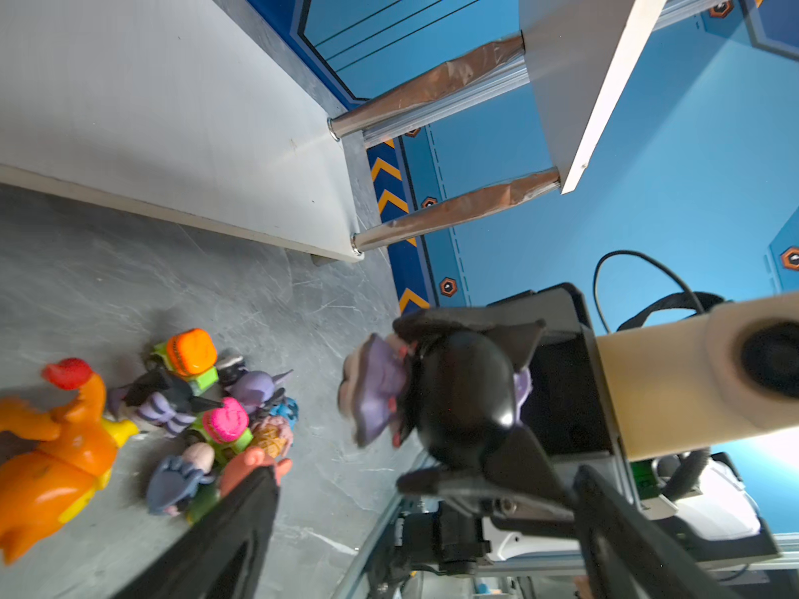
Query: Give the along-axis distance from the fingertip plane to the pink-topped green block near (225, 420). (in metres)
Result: around 0.129 m
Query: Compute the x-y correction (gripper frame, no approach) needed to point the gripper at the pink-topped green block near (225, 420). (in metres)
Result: left: 0.149 m, down: 0.107 m
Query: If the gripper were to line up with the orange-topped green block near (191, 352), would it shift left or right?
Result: left
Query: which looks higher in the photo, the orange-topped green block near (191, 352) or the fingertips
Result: the orange-topped green block near (191, 352)
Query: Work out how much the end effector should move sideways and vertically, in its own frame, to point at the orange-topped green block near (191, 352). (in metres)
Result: left: 0.164 m, down: 0.055 m
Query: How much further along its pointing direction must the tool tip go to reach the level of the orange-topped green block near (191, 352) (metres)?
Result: around 0.137 m
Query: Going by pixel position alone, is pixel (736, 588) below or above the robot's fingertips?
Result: below
